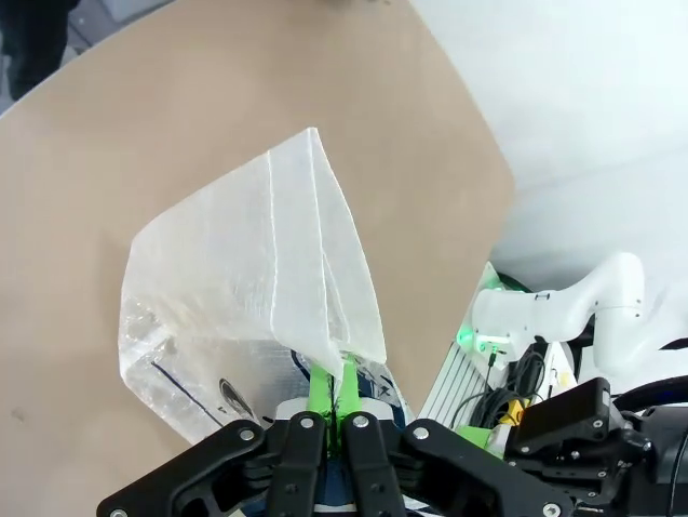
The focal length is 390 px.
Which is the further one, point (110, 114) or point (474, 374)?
point (474, 374)

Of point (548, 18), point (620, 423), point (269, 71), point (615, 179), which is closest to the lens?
point (620, 423)

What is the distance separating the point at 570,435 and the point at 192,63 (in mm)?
439

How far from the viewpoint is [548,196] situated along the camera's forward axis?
1.384 metres

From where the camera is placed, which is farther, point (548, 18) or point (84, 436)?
point (548, 18)

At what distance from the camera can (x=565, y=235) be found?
4.993ft

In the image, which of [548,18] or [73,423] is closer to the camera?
[73,423]

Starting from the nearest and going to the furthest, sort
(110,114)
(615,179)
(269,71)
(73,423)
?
(73,423), (110,114), (269,71), (615,179)

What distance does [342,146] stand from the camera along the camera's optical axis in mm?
468

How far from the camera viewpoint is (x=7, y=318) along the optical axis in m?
0.228

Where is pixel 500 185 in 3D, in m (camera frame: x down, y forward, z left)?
(-0.146, 0.731, -0.312)

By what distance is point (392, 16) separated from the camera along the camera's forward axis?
1.854 feet

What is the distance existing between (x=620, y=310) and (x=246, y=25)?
31.02 inches

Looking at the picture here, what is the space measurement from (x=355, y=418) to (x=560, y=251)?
1.823m

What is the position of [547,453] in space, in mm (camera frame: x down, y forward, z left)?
(111, 184, -116)

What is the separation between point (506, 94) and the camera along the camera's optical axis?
1.101 m

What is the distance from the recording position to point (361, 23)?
51.3 centimetres

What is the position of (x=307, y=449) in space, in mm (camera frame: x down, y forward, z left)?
(48, 91, 9)

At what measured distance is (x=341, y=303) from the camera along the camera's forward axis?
13.1 cm

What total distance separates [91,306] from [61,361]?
0.055 meters

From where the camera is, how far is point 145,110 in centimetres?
31.5

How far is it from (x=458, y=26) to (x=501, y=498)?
1.207m

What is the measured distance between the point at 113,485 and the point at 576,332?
2.772ft
